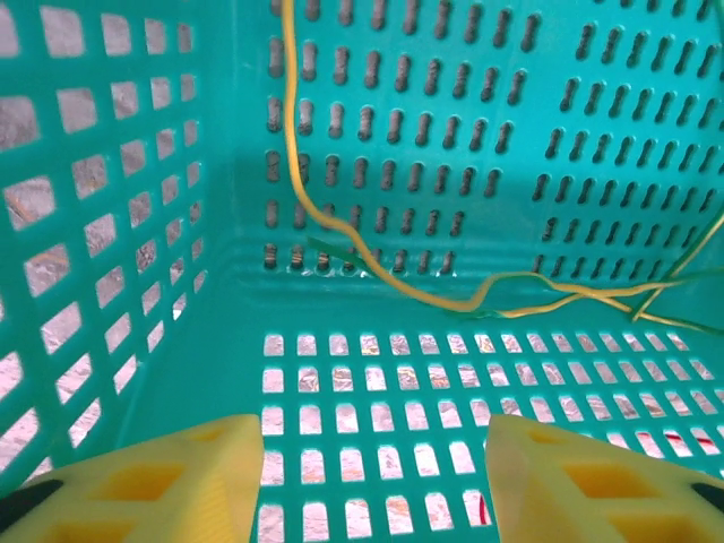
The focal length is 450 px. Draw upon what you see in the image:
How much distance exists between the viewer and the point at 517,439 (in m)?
0.078

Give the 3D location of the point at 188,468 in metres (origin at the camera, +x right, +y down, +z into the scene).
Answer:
(-0.028, 0.031, 0.068)

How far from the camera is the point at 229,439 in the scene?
0.078 m

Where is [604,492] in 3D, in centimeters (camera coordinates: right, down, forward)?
(3.9, 3.6, 7.2)

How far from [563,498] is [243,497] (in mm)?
56

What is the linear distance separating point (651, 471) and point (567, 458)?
1.2cm

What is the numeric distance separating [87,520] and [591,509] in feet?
0.219

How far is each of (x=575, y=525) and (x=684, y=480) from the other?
22 mm

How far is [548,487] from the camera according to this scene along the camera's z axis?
0.063 meters

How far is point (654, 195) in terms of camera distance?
260mm

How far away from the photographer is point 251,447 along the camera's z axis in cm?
8.7

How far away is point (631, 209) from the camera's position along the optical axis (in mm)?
262

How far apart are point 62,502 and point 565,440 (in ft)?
0.257

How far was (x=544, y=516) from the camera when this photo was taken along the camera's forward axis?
6.5cm

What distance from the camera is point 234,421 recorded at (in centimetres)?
8.6

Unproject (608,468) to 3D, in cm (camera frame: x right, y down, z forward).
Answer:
(3.9, 3.2, 7.0)

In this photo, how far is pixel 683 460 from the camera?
0.715 ft
